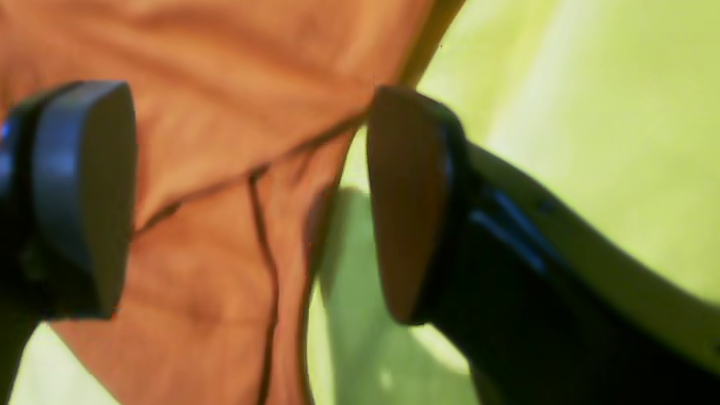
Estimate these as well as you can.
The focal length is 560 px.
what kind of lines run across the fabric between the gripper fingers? dark seam or fold lines
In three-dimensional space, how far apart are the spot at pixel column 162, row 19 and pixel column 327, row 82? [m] about 0.074 meters
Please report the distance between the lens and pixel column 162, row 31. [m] about 0.210 meters
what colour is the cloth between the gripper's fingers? the cloth is a rusty orange.
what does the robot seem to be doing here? it seems to be handling a piece of cloth, maybe to fold it or pick it up.
